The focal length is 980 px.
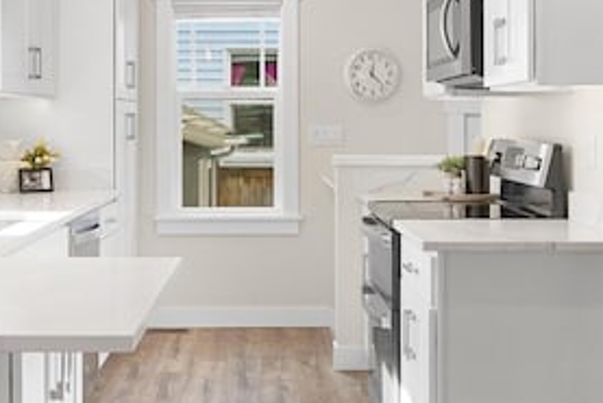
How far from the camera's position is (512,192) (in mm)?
4078

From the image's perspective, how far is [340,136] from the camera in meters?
6.02

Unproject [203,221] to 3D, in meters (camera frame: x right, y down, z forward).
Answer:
(-0.60, 0.12, 6.00)

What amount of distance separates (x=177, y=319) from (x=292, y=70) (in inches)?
65.9

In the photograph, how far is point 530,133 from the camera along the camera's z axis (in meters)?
4.08

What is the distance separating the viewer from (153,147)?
5991 millimetres

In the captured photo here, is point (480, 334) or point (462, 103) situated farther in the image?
point (462, 103)

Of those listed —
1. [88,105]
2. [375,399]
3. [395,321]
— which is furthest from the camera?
[88,105]

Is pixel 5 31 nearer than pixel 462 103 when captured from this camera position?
Yes

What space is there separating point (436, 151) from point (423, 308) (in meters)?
3.08

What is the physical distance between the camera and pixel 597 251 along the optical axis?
2964mm

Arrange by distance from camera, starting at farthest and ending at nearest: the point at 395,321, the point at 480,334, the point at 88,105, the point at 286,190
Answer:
1. the point at 286,190
2. the point at 88,105
3. the point at 395,321
4. the point at 480,334

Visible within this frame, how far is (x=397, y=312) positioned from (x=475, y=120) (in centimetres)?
233

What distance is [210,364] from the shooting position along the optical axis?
5.15m

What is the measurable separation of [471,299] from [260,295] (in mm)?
3231

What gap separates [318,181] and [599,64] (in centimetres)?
322

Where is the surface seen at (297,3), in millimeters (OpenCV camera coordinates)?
(-26, -1220, 5948)

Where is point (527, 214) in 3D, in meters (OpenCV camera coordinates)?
(0.86, 0.05, 3.78)

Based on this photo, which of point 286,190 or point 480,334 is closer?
point 480,334

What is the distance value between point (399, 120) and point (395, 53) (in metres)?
0.42

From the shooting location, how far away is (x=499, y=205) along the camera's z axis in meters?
4.07

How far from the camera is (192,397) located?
179 inches

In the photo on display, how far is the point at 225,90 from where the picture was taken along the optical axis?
6.10 m
